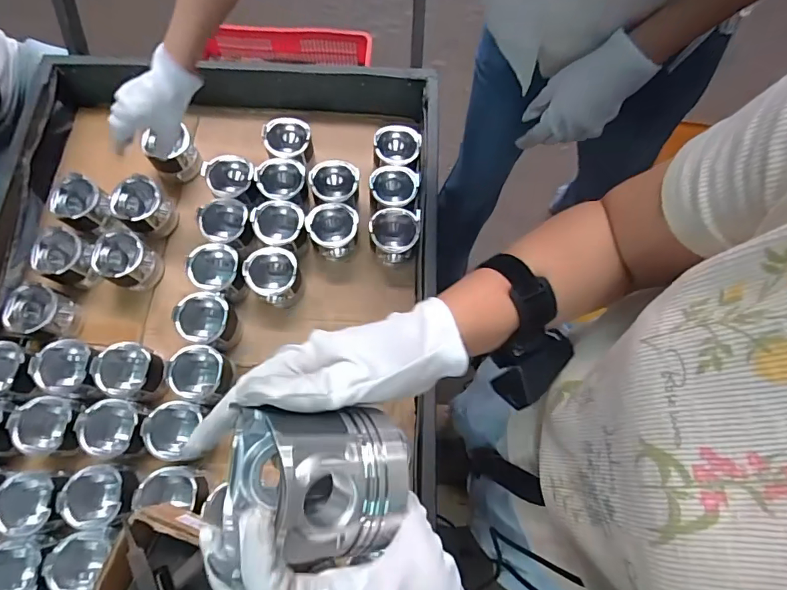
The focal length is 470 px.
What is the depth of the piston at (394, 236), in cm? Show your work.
Edges: (391, 207), (391, 265)
Real span ~ 10.1 cm
Span in pixels = 265 - 207 = 58 px
Distance = focal length * real span / span in pixels = 470 * 10.1 / 58 = 81.8 cm
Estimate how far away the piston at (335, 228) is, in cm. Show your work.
Edges: (333, 203), (333, 260)
Real span ~ 10.2 cm
Span in pixels = 260 - 203 = 57 px
Distance = focal length * real span / span in pixels = 470 * 10.2 / 57 = 84.1 cm
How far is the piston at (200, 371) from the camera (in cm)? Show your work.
Edges: (165, 373), (235, 373)
Real span ~ 11.0 cm
Span in pixels = 235 - 165 = 70 px
Distance = focal length * real span / span in pixels = 470 * 11.0 / 70 = 73.9 cm
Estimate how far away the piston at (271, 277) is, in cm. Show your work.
Edges: (273, 246), (273, 305)
Real span ~ 10.0 cm
Span in pixels = 305 - 246 = 59 px
Distance = focal length * real span / span in pixels = 470 * 10.0 / 59 = 79.7 cm
